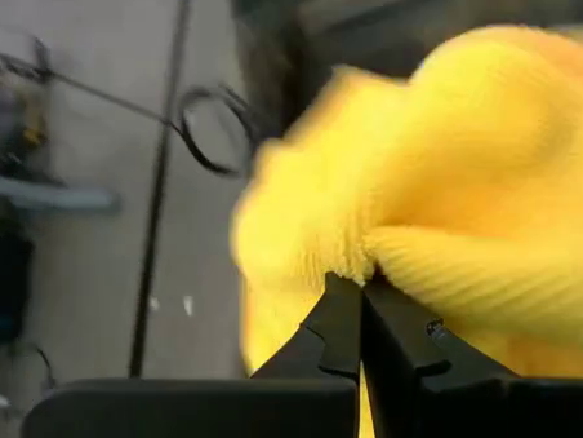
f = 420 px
[INFO] 3D dist pixel column 74, row 18 to pixel column 39, row 322: 1.50m.
[INFO] 3D dist pixel column 326, row 259 to pixel column 93, row 339: 1.83m.
[INFO] 3D dist pixel column 13, row 17 to pixel column 67, row 172: 1.26m.
[INFO] distance from camera to pixel column 13, row 17: 2.56m.
[INFO] estimated depth of pixel column 67, row 172: 1.99m.
